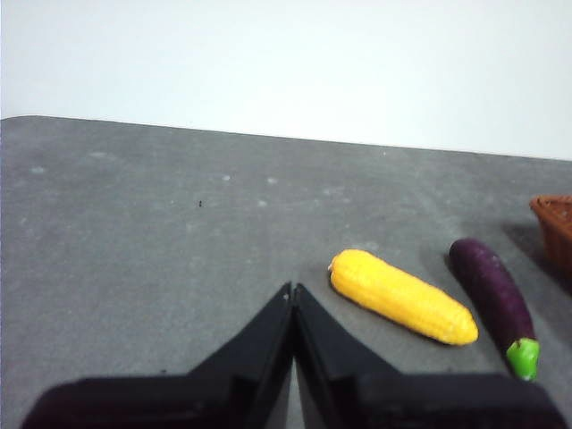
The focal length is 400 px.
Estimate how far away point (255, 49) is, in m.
0.66
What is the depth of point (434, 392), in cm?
5.4
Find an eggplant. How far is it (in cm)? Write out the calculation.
Pixel: (487, 281)
Endpoints: (481, 318), (521, 294)
Size in the image = sqrt((521 - 481)**2 + (318 - 294)**2) = 47 px
Physical size ~ 4.1 cm
Distance = focal length * physical size / size in the image = 400 * 4.1 / 47 = 34.9 cm
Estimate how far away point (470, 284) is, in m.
0.40
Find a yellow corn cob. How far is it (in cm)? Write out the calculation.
Pixel: (376, 285)
Endpoints: (331, 262), (477, 337)
Size in the image = sqrt((477 - 331)**2 + (337 - 262)**2) = 164 px
Physical size ~ 13.5 cm
Distance = focal length * physical size / size in the image = 400 * 13.5 / 164 = 32.9 cm
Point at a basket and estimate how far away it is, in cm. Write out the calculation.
Pixel: (552, 209)
Endpoints: (550, 195), (550, 259)
Size in the image = 259 - 195 = 64 px
Physical size ~ 7.8 cm
Distance = focal length * physical size / size in the image = 400 * 7.8 / 64 = 48.8 cm
